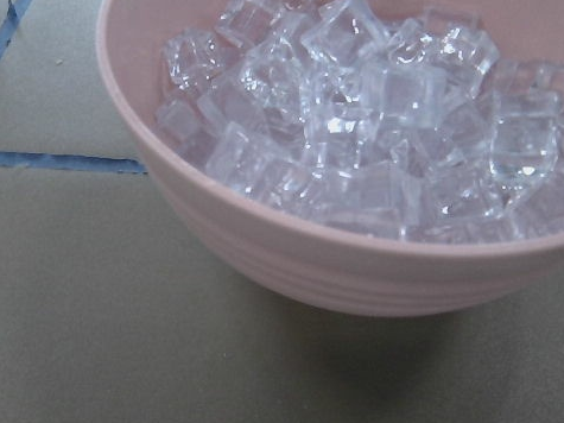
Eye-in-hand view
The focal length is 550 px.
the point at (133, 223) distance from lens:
25.2 centimeters.
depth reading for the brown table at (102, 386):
20.3 centimeters.
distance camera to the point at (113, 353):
21.1 centimeters.
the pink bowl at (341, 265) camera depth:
14.3 centimeters.
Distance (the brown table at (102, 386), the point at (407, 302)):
11.9 centimeters.
